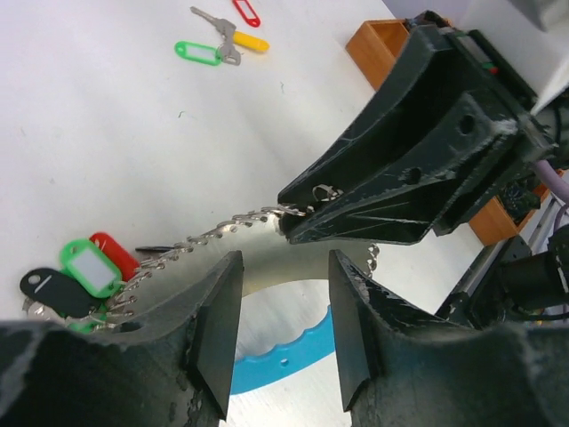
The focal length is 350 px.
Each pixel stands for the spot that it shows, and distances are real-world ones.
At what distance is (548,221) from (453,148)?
57.5cm

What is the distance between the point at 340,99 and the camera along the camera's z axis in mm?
446

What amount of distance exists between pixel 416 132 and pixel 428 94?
0.022 metres

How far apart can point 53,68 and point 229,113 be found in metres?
0.150

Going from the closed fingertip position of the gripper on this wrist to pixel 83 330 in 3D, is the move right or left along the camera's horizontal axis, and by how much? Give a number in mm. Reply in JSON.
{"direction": "left", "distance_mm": 40}

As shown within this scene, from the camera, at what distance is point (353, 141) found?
0.614 ft

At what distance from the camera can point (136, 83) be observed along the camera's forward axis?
310 mm

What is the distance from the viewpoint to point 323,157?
0.199 meters

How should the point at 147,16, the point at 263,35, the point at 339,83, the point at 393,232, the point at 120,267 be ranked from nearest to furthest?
the point at 393,232
the point at 120,267
the point at 147,16
the point at 263,35
the point at 339,83

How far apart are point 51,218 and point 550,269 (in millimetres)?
478

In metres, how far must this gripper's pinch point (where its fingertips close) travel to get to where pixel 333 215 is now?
0.048

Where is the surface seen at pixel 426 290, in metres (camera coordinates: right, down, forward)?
(0.038, 0.022, 0.097)

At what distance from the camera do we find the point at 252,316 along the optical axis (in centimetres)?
27.3

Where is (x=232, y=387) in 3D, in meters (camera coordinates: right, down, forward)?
(-0.038, 0.116, 0.229)

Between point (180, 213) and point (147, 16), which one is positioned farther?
point (147, 16)

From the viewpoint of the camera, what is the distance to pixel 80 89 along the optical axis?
11.13 inches

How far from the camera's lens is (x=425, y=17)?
20.56 inches

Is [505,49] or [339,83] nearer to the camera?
[505,49]

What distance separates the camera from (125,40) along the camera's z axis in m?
0.325

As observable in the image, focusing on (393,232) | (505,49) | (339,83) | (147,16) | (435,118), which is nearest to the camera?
(505,49)

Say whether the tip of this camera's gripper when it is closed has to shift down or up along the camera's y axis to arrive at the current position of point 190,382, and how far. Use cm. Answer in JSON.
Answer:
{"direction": "down", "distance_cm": 2.3}

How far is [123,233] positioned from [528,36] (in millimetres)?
260

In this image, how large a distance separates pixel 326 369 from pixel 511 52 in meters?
0.249

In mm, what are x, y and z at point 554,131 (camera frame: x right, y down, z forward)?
(132, -41, 171)

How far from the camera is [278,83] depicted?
40.3 cm

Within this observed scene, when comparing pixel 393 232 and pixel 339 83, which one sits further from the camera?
pixel 339 83

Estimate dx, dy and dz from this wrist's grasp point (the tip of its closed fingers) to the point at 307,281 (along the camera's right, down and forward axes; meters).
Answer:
(0.018, 0.042, 0.161)
